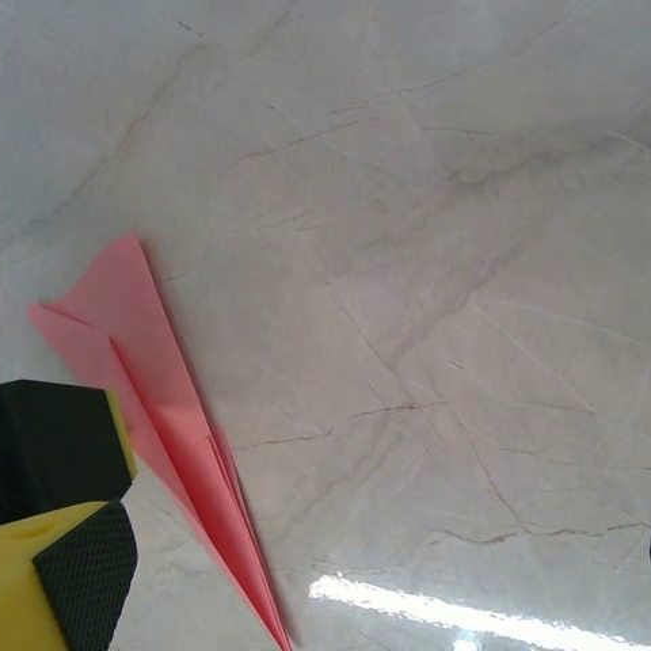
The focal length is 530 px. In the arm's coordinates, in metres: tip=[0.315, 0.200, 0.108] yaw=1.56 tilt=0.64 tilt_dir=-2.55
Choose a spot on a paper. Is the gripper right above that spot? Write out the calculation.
Paper: at (109, 328)
Spot straight below the gripper: (501, 443)
Offset right in the image: about -0.189 m
Offset up in the image: about 0.045 m
Image right, in the arm's axes = (cos(yaw), sin(yaw)) = (cos(1.56), sin(1.56)) = (0.011, 1.000)
Image up, in the arm's axes = (-sin(yaw), cos(yaw)) = (-1.000, 0.011)
Move = offset right * image right + offset up * image up = -0.189 * (0.011, 1.000) + 0.045 * (-1.000, 0.011) = (-0.047, -0.189) m
Target = tip + move = (0.315, 0.200) + (-0.047, -0.189) = (0.268, 0.011) m
Distance to move = sqrt((-0.047)^2 + (-0.189)^2) = 0.195 m
Lined up (within 0.02 m)? 0.195 >= 0.02, so no
